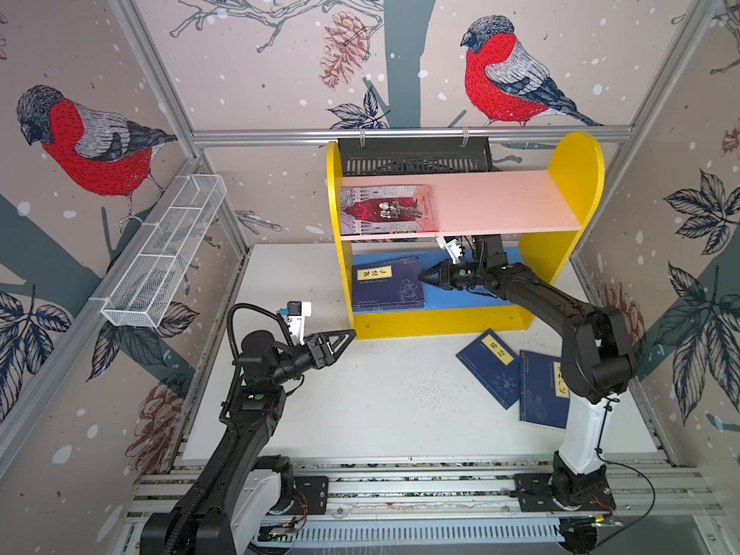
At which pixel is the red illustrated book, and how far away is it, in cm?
(397, 208), 72.4 cm
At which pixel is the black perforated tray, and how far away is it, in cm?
(449, 155), 95.7 cm
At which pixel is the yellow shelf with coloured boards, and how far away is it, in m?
(541, 217), 0.721 m
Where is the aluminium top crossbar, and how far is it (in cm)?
(586, 134), 67.8 cm
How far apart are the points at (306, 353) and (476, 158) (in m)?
0.675
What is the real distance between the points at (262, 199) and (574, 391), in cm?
100.6
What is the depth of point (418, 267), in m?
0.921
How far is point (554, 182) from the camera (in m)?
0.801
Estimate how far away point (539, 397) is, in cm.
86.2
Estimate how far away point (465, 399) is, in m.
0.883
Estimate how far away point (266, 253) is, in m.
1.232
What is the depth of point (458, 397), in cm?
88.6
